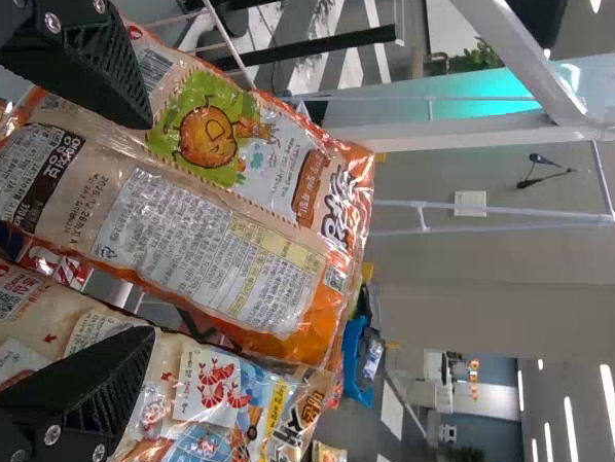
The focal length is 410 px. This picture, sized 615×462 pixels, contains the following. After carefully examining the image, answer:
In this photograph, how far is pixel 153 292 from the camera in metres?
0.218

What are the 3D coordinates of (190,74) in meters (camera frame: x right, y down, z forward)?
(-0.066, -0.089, 0.230)

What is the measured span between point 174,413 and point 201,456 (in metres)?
0.022

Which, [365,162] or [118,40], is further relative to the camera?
[365,162]

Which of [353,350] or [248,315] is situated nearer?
[248,315]

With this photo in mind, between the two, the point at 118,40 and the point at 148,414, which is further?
the point at 148,414

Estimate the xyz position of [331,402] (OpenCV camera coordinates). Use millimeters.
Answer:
(70, 499, 1177)

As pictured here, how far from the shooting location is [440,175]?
5.806 feet

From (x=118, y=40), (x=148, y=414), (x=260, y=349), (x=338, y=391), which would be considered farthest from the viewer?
(x=338, y=391)

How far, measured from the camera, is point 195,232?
21.0 cm

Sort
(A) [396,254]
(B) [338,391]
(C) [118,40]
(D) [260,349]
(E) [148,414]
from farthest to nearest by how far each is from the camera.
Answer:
(A) [396,254] → (B) [338,391] → (D) [260,349] → (E) [148,414] → (C) [118,40]

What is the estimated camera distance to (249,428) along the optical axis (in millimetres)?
190

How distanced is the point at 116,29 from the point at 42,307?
0.419ft

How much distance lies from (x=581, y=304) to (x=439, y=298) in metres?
0.480

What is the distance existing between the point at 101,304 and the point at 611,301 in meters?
1.629

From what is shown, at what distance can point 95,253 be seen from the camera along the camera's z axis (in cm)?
19.9

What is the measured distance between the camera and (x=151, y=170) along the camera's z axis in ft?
0.685

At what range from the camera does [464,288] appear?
1.467 m

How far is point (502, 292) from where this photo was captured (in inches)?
56.59

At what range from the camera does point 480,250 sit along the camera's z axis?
1481 millimetres

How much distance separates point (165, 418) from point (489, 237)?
150.5 cm

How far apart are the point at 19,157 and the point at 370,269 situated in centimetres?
143.0

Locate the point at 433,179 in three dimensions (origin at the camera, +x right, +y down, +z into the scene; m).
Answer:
(0.553, -0.227, 1.771)
